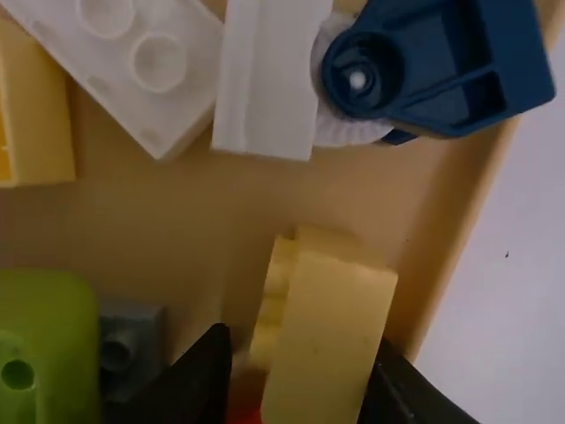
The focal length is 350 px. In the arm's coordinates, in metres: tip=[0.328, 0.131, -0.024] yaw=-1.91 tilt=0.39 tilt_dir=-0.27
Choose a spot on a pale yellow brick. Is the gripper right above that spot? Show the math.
Pale yellow brick: pixel (327, 336)
Going straight down, the gripper lands at: (291, 340)
Offset right in the image ≈ 0.007 m
Offset up in the image ≈ 0.013 m
Image right, in the arm's axes = (cos(yaw), sin(yaw)) = (cos(-1.91), sin(-1.91)) = (-0.333, -0.943)
Image up, in the arm's axes = (-sin(yaw), cos(yaw)) = (0.943, -0.333)
Move = offset right · image right + offset up · image up = 0.007 · (-0.333, -0.943) + 0.013 · (0.943, -0.333) = (0.010, -0.011) m
Target = tip + move = (0.328, 0.131) + (0.010, -0.011) = (0.338, 0.120) m
Length of the move = √(0.010² + (-0.011)²) = 0.015 m
Lined up (within 0.02 m)? 0.015 < 0.02, so yes
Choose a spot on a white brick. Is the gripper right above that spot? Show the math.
White brick: pixel (160, 62)
Going straight down, the gripper lands at: (291, 340)
Offset right in the image ≈ -0.029 m
Offset up in the image ≈ 0.070 m
Image right, in the arm's axes = (cos(yaw), sin(yaw)) = (cos(-1.91), sin(-1.91)) = (-0.333, -0.943)
Image up, in the arm's axes = (-sin(yaw), cos(yaw)) = (0.943, -0.333)
Move = offset right · image right + offset up · image up = -0.029 · (-0.333, -0.943) + 0.070 · (0.943, -0.333) = (0.076, 0.004) m
Target = tip + move = (0.328, 0.131) + (0.076, 0.004) = (0.404, 0.135) m
Length of the move = √(0.076² + 0.004²) = 0.076 m
Lined up (within 0.02 m)? 0.076 ≥ 0.02, so no
